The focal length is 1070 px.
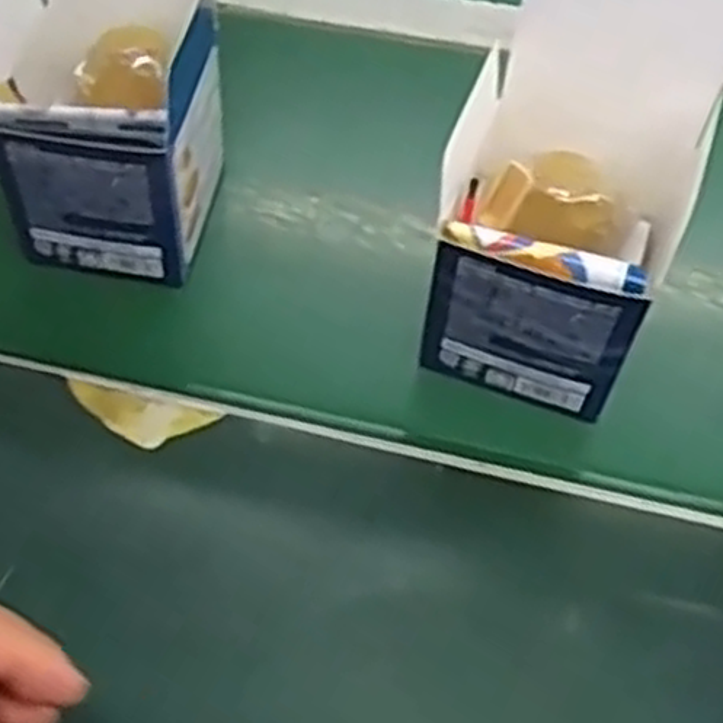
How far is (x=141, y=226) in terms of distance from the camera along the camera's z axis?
0.465 m

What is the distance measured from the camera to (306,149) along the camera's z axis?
0.649 m

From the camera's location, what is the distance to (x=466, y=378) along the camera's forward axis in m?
0.479

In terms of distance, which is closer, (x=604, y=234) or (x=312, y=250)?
(x=604, y=234)

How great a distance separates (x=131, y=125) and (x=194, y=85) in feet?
0.118

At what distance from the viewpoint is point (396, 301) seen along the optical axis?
1.642 feet

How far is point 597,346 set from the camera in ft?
1.409

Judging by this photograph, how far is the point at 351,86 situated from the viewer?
635mm

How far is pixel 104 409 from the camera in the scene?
1.507ft

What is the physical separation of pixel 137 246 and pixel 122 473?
0.105m

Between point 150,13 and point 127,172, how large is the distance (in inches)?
2.80

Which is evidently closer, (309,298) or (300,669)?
(300,669)

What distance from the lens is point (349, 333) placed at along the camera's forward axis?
50.5cm

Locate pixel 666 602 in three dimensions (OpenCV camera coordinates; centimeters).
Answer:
(11.7, 9.2, 43.9)

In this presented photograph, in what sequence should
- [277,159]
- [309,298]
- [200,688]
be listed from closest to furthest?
[200,688] < [309,298] < [277,159]

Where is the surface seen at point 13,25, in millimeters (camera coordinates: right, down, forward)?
(-153, -148, 445)

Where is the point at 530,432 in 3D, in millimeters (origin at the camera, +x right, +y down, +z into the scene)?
(74, 30, 491)

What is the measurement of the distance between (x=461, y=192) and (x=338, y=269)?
10.5 centimetres

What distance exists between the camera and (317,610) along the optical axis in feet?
1.428

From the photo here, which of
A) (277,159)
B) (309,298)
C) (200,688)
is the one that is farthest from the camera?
(277,159)

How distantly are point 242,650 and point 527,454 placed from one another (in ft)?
0.509

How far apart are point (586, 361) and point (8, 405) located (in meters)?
0.245

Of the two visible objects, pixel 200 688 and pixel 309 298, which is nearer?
pixel 200 688
